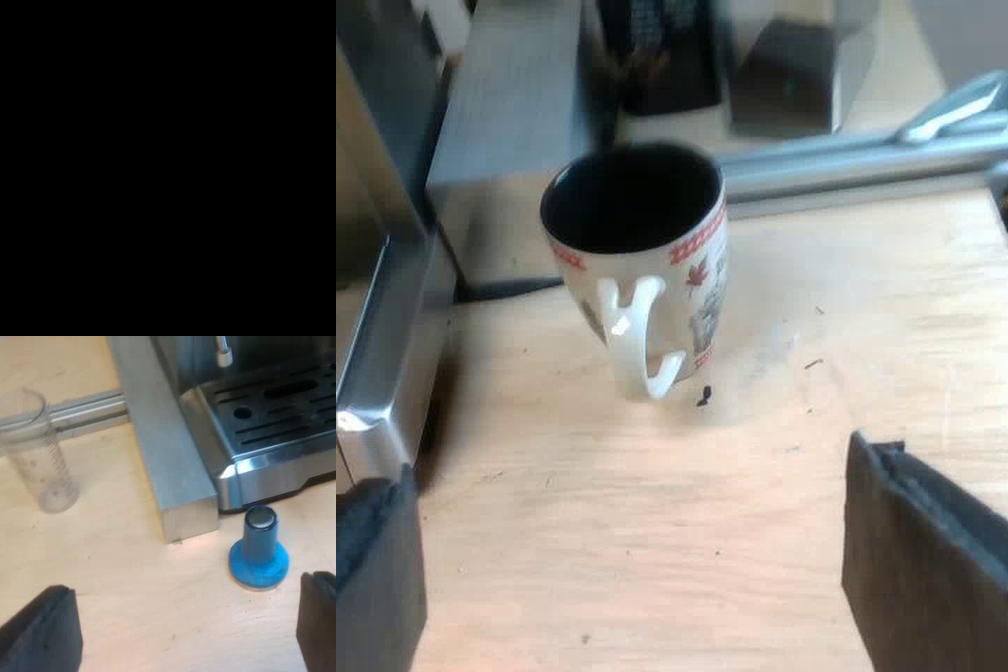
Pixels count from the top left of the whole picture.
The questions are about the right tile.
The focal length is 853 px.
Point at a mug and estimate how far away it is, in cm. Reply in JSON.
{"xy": [645, 264], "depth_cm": 35.4}
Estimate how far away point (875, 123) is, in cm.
53.5
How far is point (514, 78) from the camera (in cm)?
51.0
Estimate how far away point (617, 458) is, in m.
0.404
